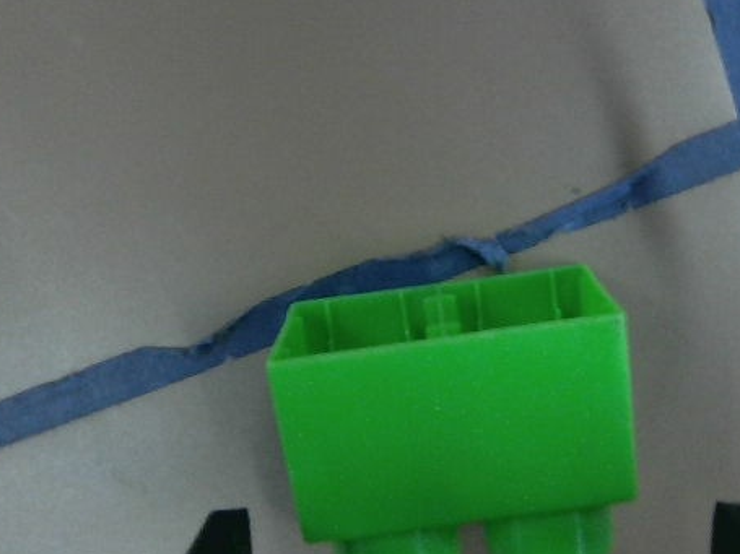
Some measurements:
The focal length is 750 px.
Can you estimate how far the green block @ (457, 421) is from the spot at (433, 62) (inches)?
Around 2.8 inches
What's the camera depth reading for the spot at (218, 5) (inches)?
Around 5.8 inches
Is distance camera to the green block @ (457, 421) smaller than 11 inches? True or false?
True
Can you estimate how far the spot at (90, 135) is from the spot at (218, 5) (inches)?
Around 1.5 inches
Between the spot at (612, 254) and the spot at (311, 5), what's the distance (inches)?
Around 3.2 inches
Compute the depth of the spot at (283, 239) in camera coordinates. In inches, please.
Around 6.3 inches
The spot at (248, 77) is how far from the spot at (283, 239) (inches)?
Around 1.3 inches
